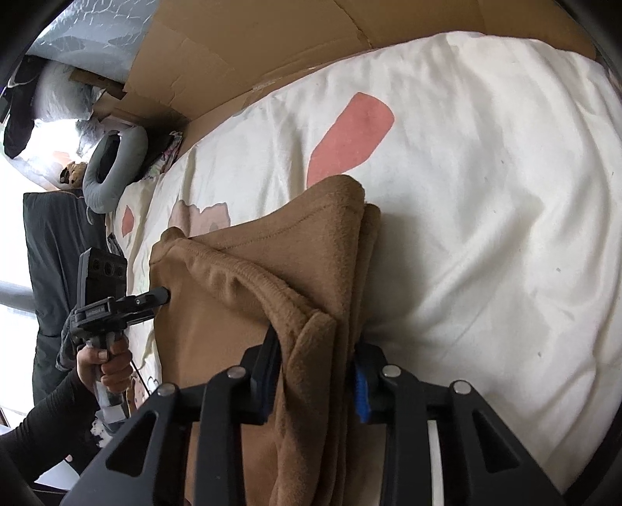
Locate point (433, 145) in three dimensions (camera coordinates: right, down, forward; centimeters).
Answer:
(6.2, -6.1, 10.1)

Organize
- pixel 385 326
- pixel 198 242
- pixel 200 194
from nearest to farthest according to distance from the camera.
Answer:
pixel 385 326 → pixel 198 242 → pixel 200 194

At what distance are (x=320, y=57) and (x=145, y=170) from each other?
497mm

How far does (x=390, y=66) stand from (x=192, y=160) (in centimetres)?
30.7

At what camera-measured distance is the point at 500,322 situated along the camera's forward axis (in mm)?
71

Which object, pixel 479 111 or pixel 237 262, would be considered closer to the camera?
pixel 479 111

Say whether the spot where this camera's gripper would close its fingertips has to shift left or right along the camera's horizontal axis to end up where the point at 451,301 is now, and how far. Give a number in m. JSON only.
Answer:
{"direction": "right", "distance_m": 0.057}

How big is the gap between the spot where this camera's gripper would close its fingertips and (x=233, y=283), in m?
0.054

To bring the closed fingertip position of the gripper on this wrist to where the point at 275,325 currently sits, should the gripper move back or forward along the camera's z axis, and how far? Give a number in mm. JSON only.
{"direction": "back", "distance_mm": 30}

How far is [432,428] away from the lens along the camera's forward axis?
0.080 metres

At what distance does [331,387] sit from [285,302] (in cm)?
4.1

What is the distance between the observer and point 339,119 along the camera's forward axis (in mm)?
145

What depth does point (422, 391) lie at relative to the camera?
0.065 meters

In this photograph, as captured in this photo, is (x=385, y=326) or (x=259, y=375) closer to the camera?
(x=259, y=375)

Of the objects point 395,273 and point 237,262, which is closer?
point 395,273

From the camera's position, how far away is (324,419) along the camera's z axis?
8.2cm

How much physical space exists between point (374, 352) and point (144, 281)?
1.465ft

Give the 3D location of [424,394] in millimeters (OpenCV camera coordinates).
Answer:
(36, 41, 63)

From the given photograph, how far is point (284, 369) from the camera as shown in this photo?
8.9 centimetres

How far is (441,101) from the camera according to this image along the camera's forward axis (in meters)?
0.096

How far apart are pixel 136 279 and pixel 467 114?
57.7 cm

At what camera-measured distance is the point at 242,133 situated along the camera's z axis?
0.751 ft

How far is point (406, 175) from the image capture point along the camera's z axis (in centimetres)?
11.0

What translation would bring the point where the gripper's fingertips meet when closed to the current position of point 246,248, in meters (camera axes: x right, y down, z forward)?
(-0.042, -0.046, 0.015)

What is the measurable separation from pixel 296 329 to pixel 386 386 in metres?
0.040

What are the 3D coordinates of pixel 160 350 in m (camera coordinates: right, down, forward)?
(-0.165, 0.093, 0.212)

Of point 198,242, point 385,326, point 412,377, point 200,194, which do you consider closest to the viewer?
point 412,377
